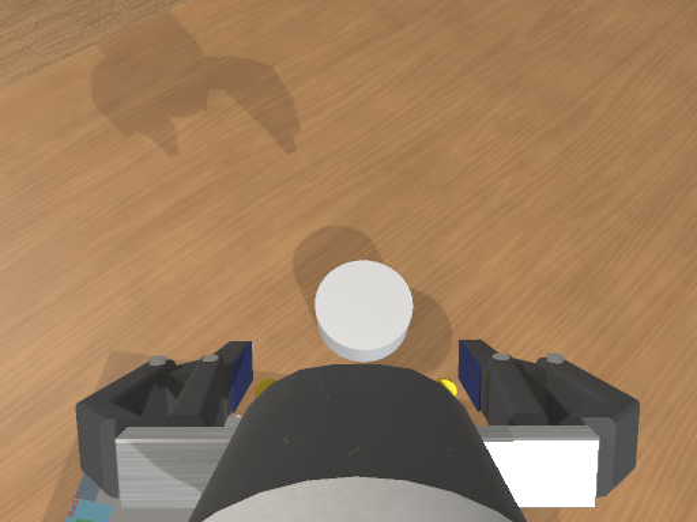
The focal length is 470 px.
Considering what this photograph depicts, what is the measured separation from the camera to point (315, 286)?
294 millimetres

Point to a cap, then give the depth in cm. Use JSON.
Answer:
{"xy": [364, 310], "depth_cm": 26.2}

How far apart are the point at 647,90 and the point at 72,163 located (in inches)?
17.67

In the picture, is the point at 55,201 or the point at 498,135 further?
the point at 498,135

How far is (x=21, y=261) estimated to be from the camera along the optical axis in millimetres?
302

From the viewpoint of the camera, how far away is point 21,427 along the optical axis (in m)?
0.252

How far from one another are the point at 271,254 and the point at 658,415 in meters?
0.240

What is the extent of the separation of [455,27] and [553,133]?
0.142m

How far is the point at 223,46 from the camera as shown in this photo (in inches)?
16.05

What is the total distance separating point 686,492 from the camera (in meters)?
0.236

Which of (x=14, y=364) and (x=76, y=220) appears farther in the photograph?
(x=76, y=220)

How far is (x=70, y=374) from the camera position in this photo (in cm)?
26.6

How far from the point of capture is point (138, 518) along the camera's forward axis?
21.5 centimetres

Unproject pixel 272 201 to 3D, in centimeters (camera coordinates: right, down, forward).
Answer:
(-5.2, -4.1, 32.6)

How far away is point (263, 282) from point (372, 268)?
7.1cm

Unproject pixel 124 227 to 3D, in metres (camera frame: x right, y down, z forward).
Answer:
(-0.150, -0.022, 0.315)

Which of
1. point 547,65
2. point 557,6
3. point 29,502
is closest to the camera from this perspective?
point 29,502

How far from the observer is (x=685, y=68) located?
394mm
